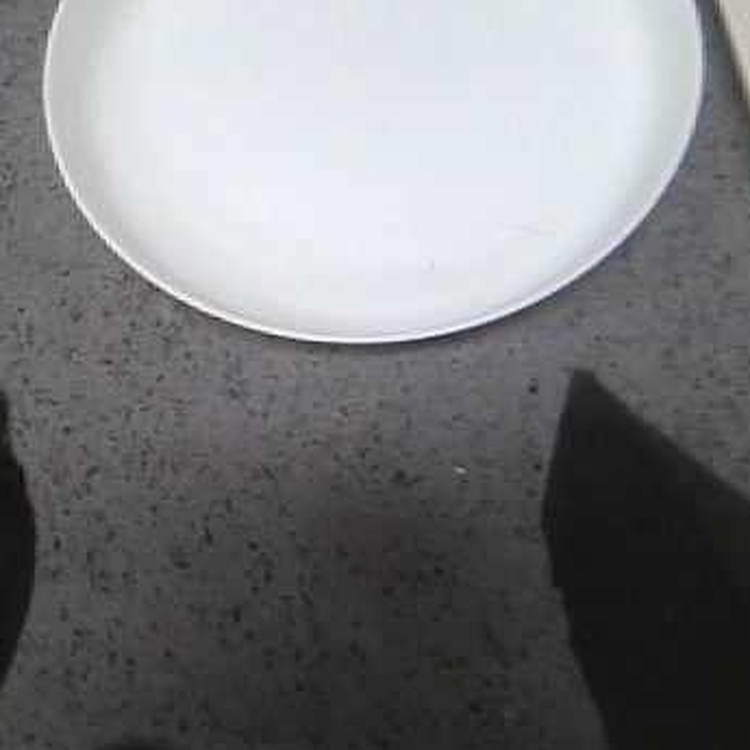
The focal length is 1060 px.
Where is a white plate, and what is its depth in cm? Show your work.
Position in the image: (375, 61)
Opposite edges: (47, 105), (699, 46)
Span in the image = √((699 − 47)² + (105 − 46)²) = 655 px
Real span ≈ 18.2 cm
Distance from the camera = focal length × real span ÷ span in the image = 1060 × 18.2 ÷ 655 = 29.5 cm
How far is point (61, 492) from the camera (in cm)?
27.0
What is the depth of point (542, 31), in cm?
31.9
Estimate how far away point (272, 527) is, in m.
0.259
